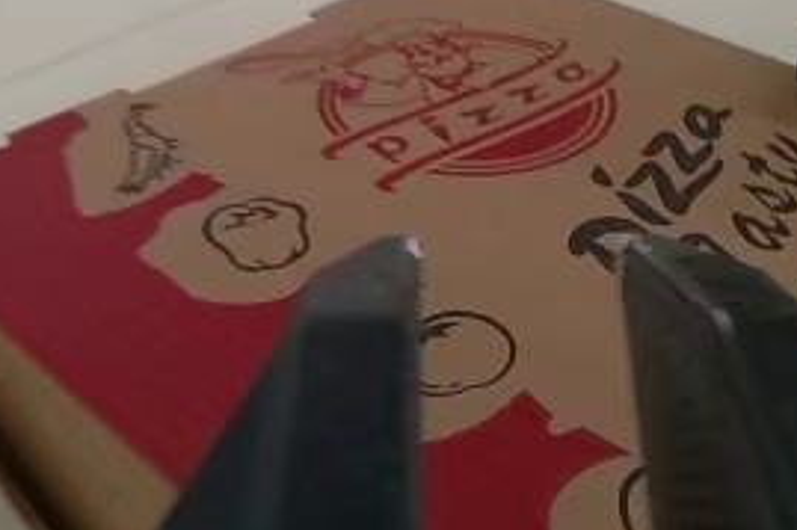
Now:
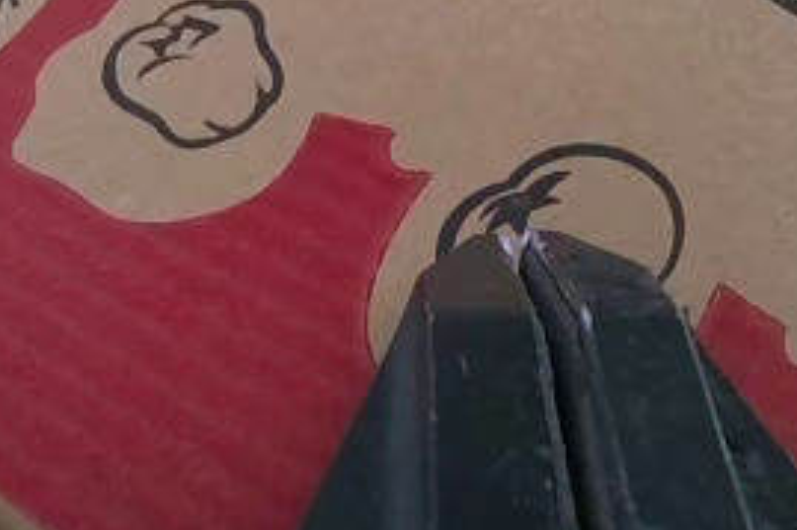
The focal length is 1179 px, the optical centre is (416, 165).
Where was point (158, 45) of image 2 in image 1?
[240, 216]
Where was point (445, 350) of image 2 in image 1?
on the gripper
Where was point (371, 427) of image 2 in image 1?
on the gripper
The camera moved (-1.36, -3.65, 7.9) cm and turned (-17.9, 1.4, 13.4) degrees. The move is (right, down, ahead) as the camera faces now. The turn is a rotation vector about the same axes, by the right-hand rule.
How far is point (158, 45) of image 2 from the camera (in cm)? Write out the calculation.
In image 1: (240, 216)
Lens distortion: small
Without the rotation = (240, 216) rotated by (17.9, -1.4, -13.4) degrees = (178, -112)
Parallax in y = -112 - 45 = -157 px
Pixels from centre = -112 - 165 = -277 px
Depth = (focal length * move down - pixels from centre * move ahead) / parallax = (1179 * (-3.65) - (-277) * 7.9) / (-157) = (-4303.35 - (-2188.3)) / (-157) = -2115.05 / (-157) = 13.5 cm
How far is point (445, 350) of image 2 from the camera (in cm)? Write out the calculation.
In image 1: it moves with the camera, so can't triangulate
Depth: about 7.9 cm
